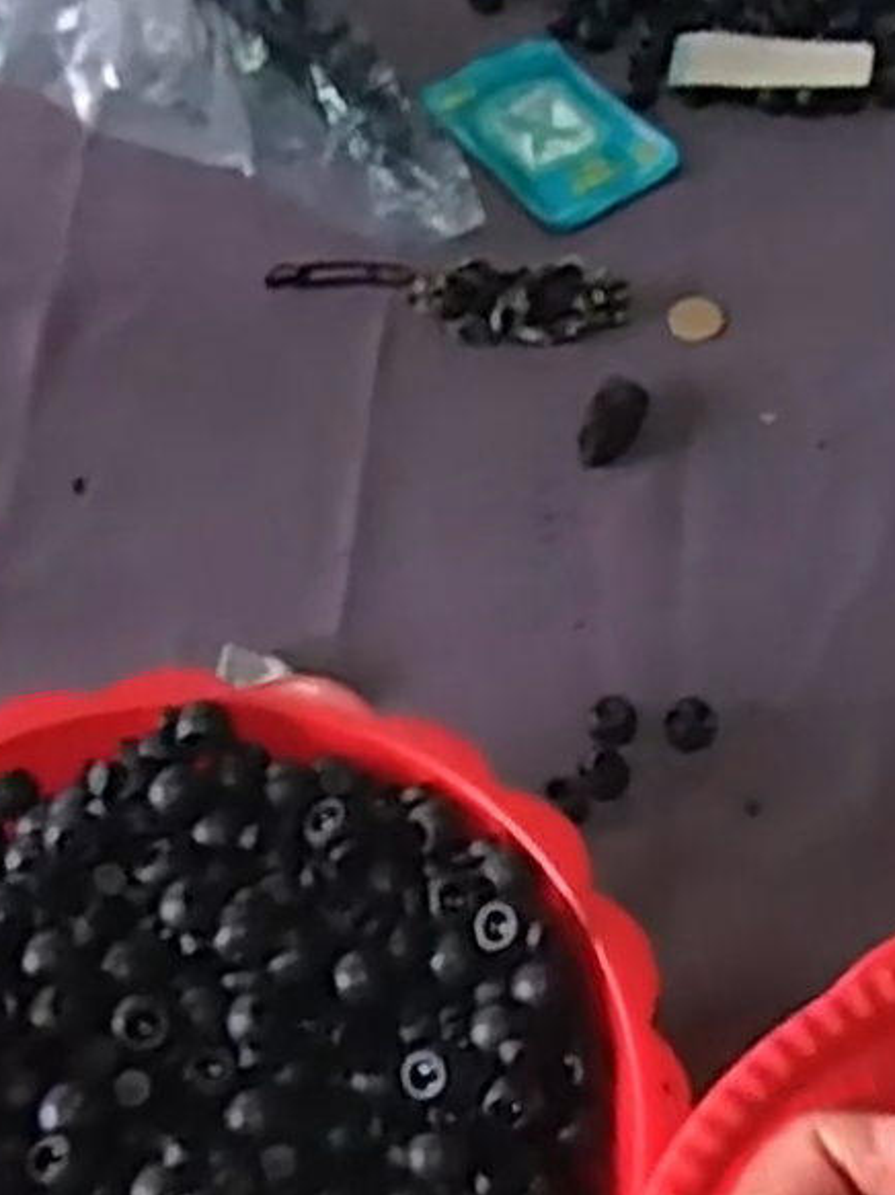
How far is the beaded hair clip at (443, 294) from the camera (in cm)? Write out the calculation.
Endpoints: (268, 287), (630, 287)
True size ~ 13.1 cm
Size in the image = 630 - 268 = 362 px
Focal length ~ 1600 px
Distance = focal length * true size / size in the image = 1600 * 13.1 / 362 = 57.9 cm
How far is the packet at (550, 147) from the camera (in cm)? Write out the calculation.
Endpoints: (479, 58), (626, 204)
True size ~ 8.2 cm
Size in the image = sqrt((626 - 479)**2 + (204 - 58)**2) = 207 px
Distance = focal length * true size / size in the image = 1600 * 8.2 / 207 = 63.4 cm
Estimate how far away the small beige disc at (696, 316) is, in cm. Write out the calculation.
Endpoints: (666, 319), (726, 319)
True size ~ 2.2 cm
Size in the image = 726 - 666 = 60 px
Distance = focal length * true size / size in the image = 1600 * 2.2 / 60 = 58.7 cm
